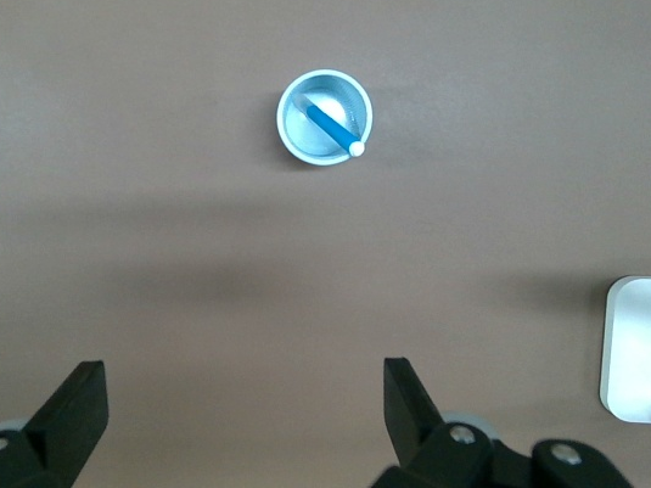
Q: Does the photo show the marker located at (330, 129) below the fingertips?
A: No.
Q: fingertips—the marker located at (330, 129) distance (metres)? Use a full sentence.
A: From the end effector fingertips to the marker located at (330, 129) it is 0.326 metres.
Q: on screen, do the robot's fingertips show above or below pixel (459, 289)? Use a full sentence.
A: The robot's fingertips appear below pixel (459, 289) in the picture.
